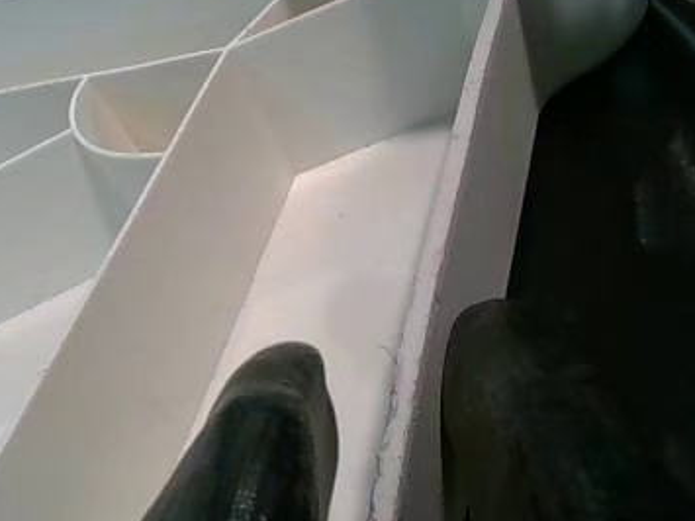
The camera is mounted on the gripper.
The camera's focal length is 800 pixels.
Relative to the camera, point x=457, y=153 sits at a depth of 12 cm.
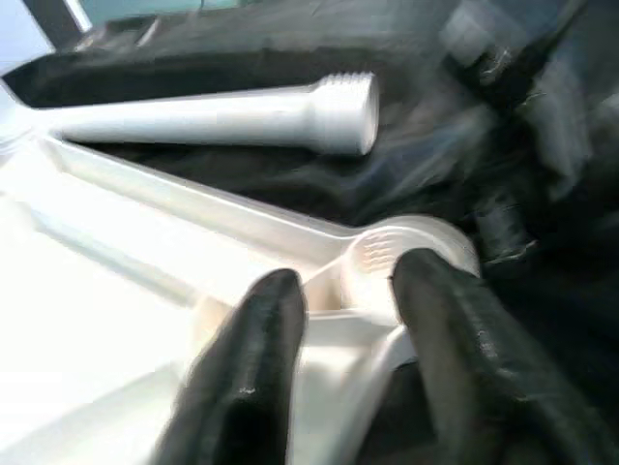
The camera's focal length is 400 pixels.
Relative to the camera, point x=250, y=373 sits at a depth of 6 cm.
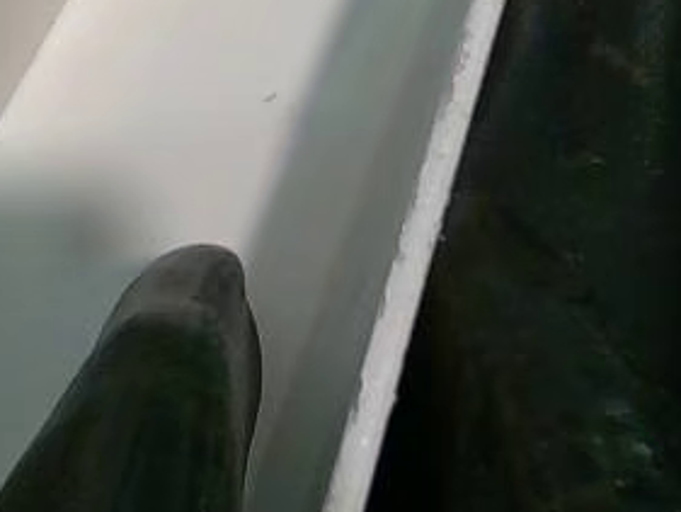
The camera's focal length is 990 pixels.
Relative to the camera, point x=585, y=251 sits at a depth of 12 cm.
